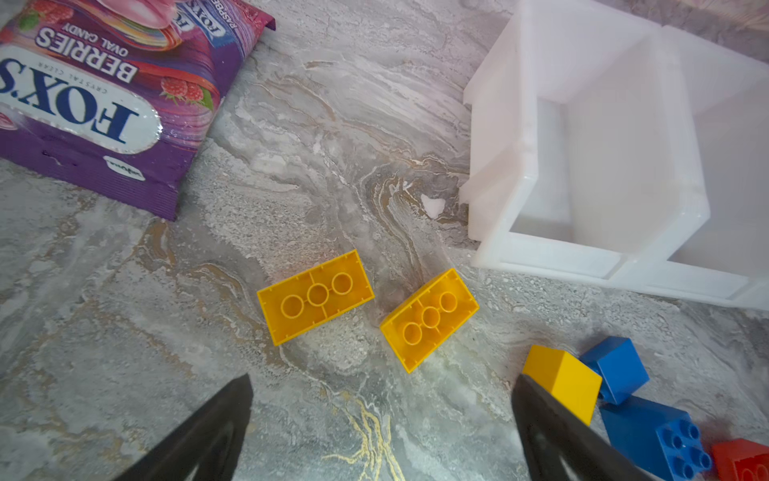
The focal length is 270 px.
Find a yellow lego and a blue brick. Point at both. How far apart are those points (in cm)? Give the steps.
Yellow lego: pixel (300, 303), depth ≈ 16.7 cm
Blue brick: pixel (612, 358), depth ≈ 20.8 cm
Offset across the image ≈ 23.3 cm
Depth offset = 20.8 − 16.7 = 4.1 cm
Total distance = √(offset across the image² + depth offset²) = √(23.3² + 4.1²) = 23.7 cm
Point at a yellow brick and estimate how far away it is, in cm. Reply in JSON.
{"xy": [554, 368], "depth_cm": 18.4}
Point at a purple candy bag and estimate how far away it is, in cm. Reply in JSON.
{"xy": [118, 72], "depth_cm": 16.2}
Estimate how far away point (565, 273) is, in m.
0.194
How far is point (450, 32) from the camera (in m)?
0.264
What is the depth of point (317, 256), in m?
0.195
